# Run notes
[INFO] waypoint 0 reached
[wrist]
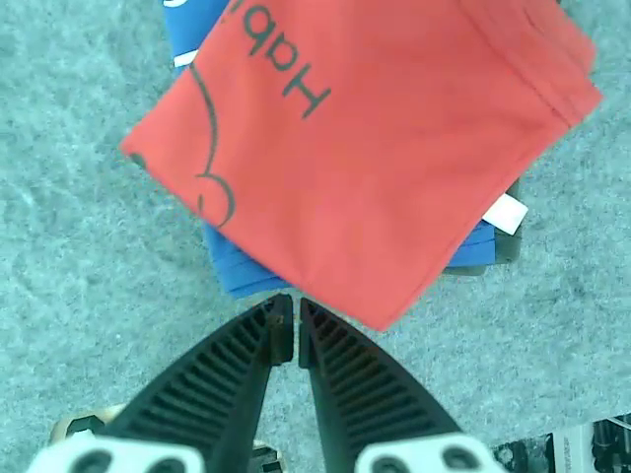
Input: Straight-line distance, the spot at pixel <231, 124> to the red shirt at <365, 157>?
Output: 60 mm
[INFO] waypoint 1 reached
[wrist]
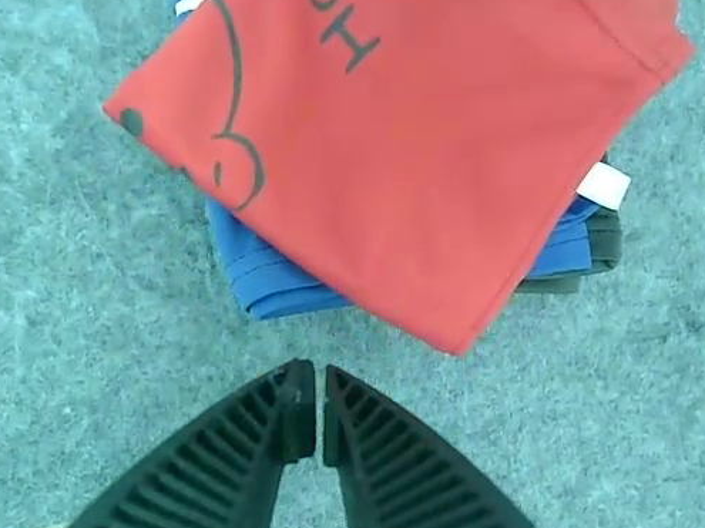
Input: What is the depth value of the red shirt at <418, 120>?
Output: 227 mm
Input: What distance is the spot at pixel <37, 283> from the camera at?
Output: 244 mm
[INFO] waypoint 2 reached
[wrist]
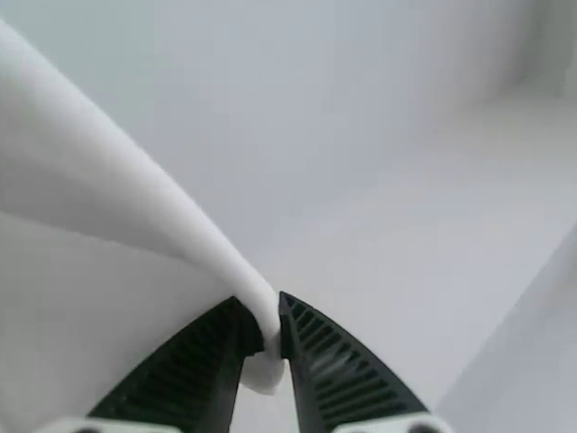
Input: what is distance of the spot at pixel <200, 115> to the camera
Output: 384 mm
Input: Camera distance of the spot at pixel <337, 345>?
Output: 100 mm
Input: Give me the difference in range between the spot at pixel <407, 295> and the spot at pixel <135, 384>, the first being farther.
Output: 412 mm
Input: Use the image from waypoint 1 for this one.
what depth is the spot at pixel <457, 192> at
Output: 221 mm
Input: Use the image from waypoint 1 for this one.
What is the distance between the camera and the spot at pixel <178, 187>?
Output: 254 mm
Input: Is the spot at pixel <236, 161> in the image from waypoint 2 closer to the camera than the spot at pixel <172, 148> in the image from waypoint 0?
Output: no
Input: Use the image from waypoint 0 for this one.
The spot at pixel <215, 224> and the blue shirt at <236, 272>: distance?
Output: 26 mm
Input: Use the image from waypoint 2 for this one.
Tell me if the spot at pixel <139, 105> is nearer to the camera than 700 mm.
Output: yes
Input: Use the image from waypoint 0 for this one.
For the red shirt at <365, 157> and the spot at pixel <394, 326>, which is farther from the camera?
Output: the spot at pixel <394, 326>
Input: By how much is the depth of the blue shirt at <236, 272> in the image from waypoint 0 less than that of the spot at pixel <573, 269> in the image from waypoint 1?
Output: 45 mm
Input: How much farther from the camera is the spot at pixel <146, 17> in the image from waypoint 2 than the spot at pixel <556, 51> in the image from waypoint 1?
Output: 82 mm
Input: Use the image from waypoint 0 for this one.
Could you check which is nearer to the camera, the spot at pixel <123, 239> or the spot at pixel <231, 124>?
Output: the spot at pixel <231, 124>
